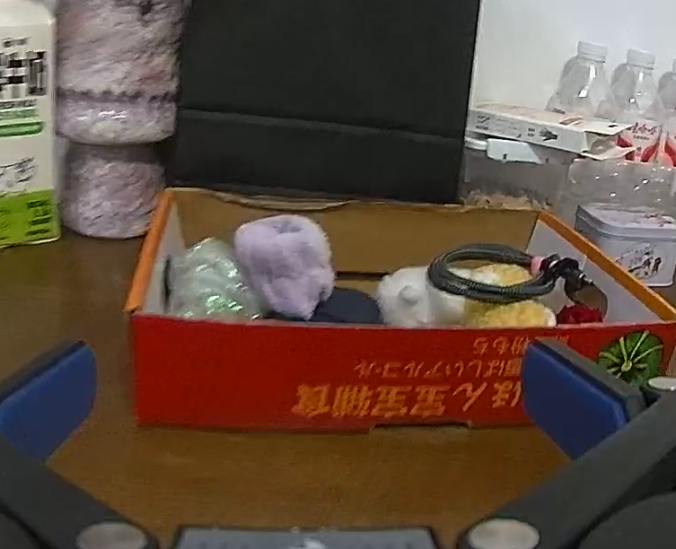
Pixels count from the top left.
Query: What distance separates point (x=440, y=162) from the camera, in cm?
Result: Roughly 58.6 centimeters.
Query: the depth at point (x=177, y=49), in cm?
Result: Roughly 56.5 centimeters.
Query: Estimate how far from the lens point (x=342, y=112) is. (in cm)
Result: Roughly 56.9 centimeters.
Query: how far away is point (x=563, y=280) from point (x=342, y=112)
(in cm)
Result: Roughly 23.8 centimeters.
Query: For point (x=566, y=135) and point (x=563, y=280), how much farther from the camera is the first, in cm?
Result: Roughly 8.4 centimeters.
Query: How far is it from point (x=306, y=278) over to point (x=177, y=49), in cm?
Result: Roughly 28.5 centimeters.
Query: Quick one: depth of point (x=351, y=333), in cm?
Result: Roughly 34.2 centimeters.
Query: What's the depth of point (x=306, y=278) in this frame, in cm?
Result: Roughly 40.9 centimeters.
